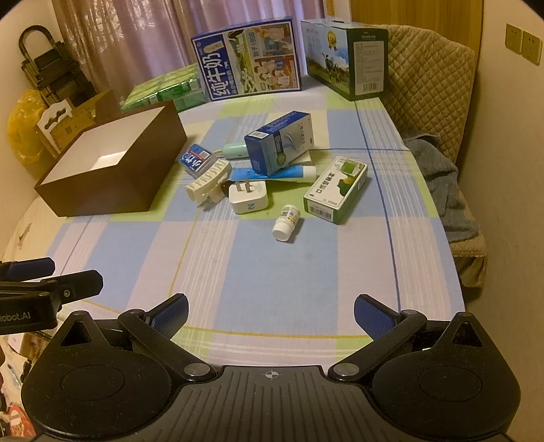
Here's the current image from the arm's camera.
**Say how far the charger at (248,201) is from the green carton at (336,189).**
Estimated: 13 centimetres.

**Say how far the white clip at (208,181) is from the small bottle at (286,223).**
Estimated: 15 centimetres.

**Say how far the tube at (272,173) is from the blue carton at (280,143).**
Estimated: 5 centimetres.

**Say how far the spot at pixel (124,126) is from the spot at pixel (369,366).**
Estimated: 73 centimetres.

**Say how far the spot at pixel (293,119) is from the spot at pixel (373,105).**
Estimated: 32 centimetres.

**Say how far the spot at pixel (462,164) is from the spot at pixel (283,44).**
Estimated: 86 centimetres.

